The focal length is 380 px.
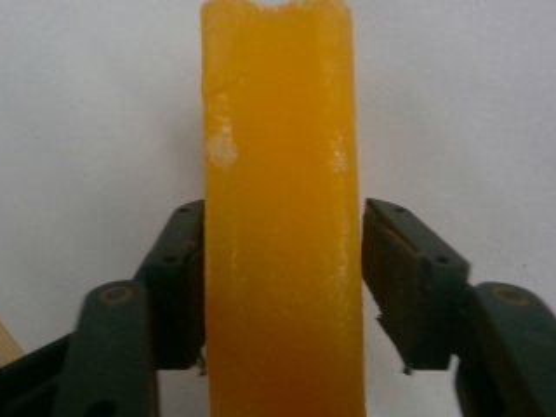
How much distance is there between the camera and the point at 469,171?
13.9 cm

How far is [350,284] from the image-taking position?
0.072 meters

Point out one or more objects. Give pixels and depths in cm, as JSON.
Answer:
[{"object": "orange block", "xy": [284, 216], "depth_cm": 7.0}]

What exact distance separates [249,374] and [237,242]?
2.5 centimetres

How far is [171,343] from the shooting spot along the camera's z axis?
0.075m

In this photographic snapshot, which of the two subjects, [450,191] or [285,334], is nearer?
[285,334]

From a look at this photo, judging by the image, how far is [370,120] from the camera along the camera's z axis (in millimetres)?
137

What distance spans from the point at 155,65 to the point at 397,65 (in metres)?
0.087

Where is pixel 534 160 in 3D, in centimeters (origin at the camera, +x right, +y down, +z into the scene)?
(9.2, -1.7, 14.1)

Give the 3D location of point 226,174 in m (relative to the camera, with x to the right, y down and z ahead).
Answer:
(-0.010, -0.006, 0.070)

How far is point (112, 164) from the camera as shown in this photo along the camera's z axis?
0.131 meters

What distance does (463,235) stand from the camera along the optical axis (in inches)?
5.46

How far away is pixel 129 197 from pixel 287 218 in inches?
3.25

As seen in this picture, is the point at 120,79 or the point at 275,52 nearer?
the point at 275,52

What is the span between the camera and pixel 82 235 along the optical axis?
13.0 centimetres

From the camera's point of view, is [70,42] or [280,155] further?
[70,42]

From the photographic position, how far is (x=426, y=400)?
0.136 m

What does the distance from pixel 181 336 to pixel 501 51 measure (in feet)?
0.480
